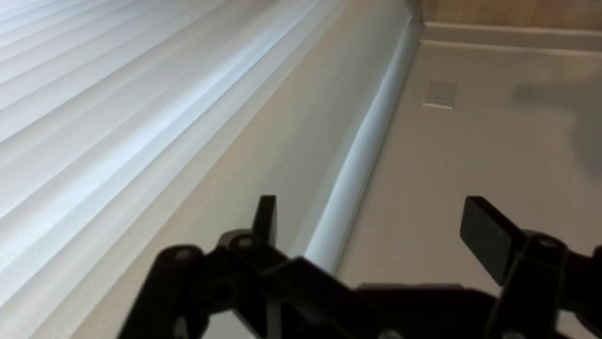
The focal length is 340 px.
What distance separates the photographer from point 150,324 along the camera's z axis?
0.081 meters

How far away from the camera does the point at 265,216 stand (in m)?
0.136

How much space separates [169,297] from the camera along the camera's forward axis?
0.295ft

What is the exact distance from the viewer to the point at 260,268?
10.1 cm

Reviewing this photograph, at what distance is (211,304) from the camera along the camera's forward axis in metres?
0.114

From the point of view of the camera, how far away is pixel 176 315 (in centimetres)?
8.6

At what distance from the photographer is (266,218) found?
0.441 ft

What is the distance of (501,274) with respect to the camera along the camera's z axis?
130 mm
